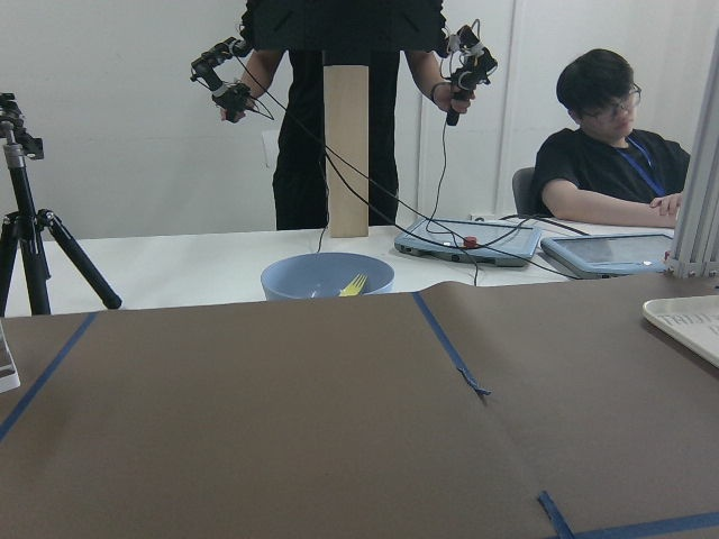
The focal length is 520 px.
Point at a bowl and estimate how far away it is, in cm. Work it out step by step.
Location: (316, 274)
Edge pixels: (260, 278), (393, 270)
Size in pixels = √((393 - 260)² + (278 - 270)²) = 133 px
True size ≈ 19.7 cm
Depth = focal length · true size / size in pixels = 520 · 19.7 / 133 = 77.0 cm
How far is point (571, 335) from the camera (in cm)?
56.9
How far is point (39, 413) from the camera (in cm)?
44.1
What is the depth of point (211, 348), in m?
0.55
